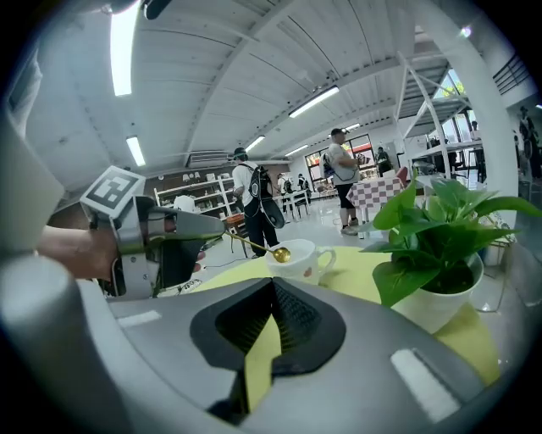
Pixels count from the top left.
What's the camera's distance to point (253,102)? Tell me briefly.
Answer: From the lens, point (253,102) is about 2019 millimetres away.
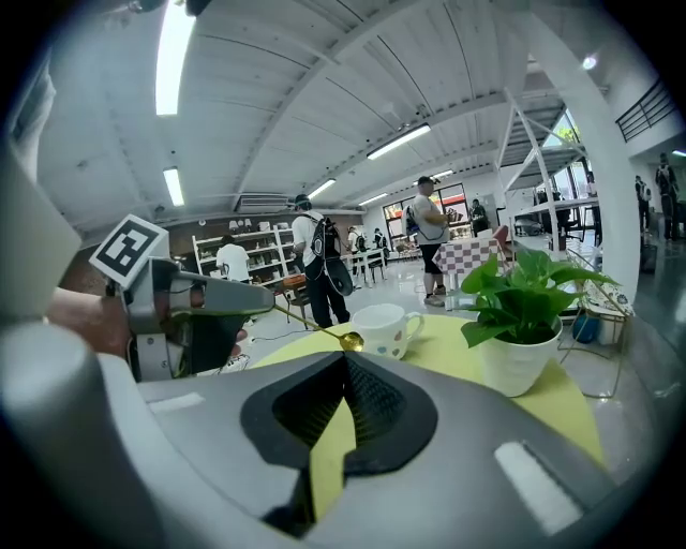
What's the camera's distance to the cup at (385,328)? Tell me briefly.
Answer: From the lens, the cup at (385,328) is about 238 millimetres away.
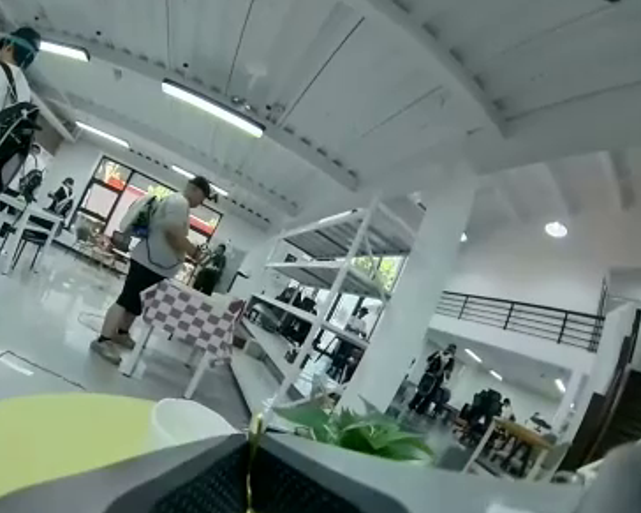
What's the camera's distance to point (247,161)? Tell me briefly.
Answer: From the lens, point (247,161) is about 3941 millimetres away.
